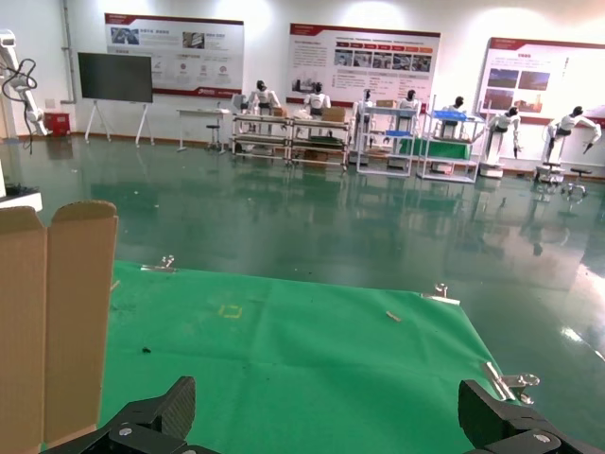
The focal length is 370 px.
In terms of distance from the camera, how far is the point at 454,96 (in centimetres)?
545.8

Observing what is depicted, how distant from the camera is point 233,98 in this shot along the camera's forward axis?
575.7cm

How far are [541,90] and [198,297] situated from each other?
20.334ft

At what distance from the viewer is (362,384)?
0.498 metres

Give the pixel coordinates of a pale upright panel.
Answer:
(56,321)

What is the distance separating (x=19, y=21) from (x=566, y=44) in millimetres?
7731

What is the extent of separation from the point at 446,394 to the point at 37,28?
284.14 inches

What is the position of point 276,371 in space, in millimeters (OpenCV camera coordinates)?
(-39, 196, 512)

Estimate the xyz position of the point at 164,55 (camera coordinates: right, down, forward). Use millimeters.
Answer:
(-2192, -2717, 5734)

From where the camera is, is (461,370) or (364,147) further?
(364,147)

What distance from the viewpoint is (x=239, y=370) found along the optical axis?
0.511 meters

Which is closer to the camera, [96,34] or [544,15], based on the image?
[544,15]

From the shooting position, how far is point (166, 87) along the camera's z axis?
5.877 meters

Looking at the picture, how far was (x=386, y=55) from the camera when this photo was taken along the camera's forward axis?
5.404 meters

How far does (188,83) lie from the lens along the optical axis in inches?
229.32

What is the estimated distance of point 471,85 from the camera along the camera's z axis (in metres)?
5.390

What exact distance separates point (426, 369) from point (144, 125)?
21.231 ft

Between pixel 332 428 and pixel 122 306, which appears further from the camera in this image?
pixel 122 306
